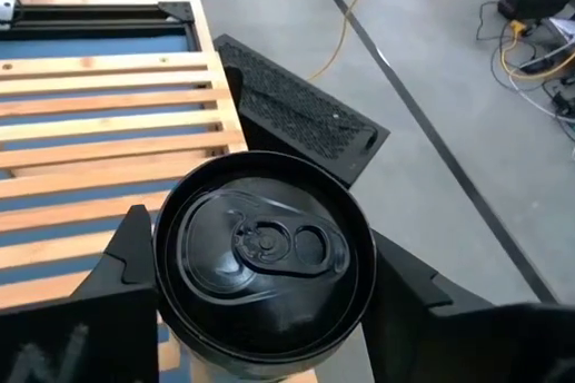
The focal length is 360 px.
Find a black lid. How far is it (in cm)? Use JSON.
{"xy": [258, 273], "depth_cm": 9.1}
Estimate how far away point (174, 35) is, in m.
0.65
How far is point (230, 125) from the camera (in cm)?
32.3
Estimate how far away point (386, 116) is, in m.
1.92
